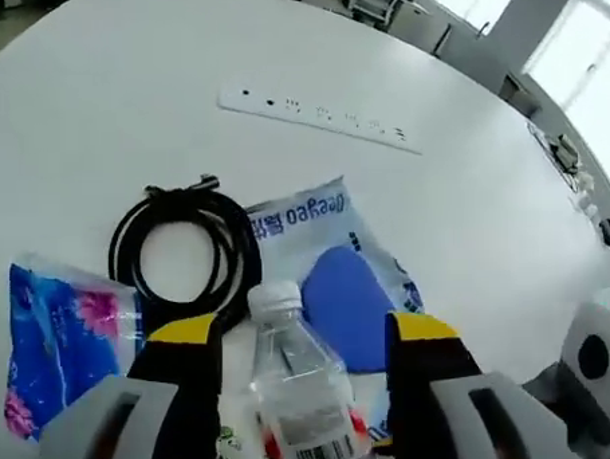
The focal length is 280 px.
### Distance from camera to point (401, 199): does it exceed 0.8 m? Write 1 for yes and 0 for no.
0

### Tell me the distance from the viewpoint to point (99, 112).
22.1 cm.

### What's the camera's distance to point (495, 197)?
41.2 cm.

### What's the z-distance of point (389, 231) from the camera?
27.9 cm.

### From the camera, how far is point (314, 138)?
31.0 cm.

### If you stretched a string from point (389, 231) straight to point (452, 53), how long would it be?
125.4 cm.

